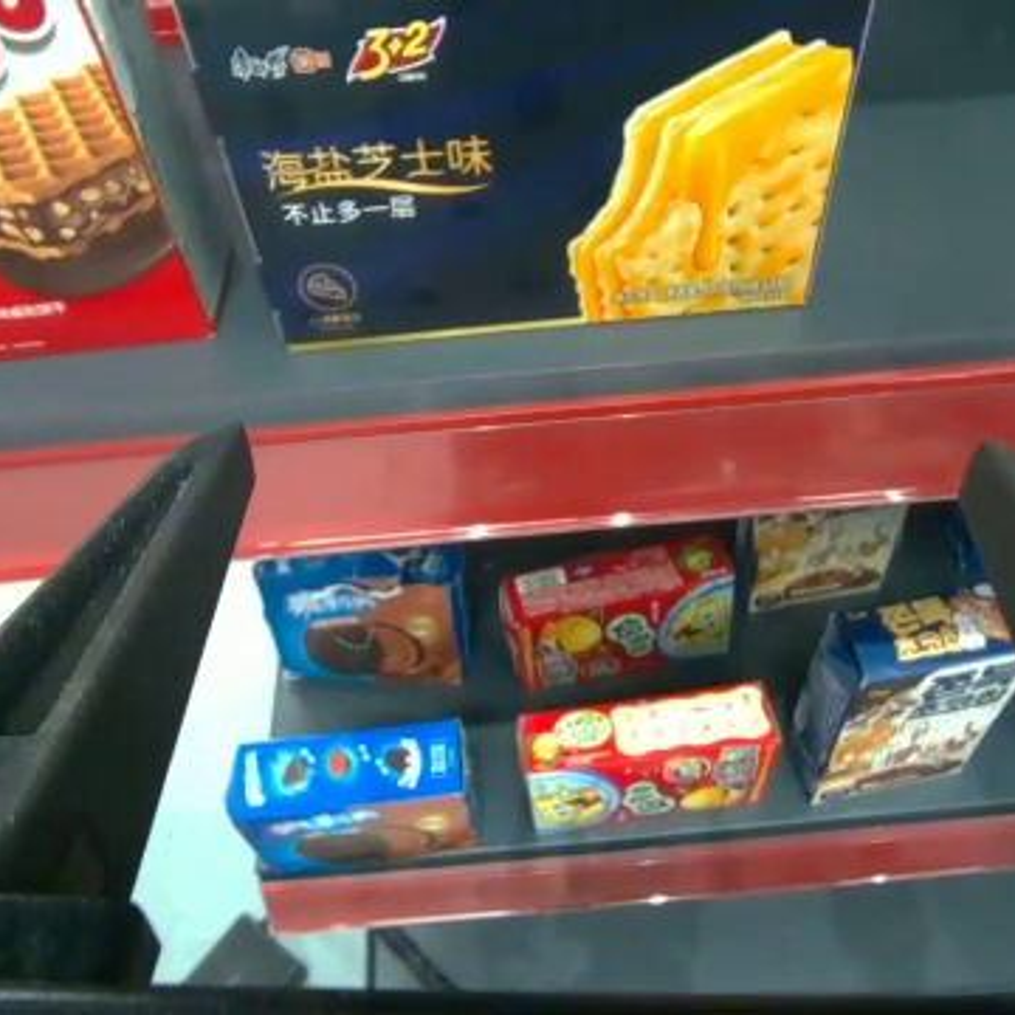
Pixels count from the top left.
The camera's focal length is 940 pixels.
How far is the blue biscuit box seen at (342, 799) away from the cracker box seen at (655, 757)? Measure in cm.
17.3
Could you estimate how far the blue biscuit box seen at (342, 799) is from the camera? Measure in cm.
49.3
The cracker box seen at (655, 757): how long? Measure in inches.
5.6
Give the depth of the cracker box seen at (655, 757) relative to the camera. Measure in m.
0.524
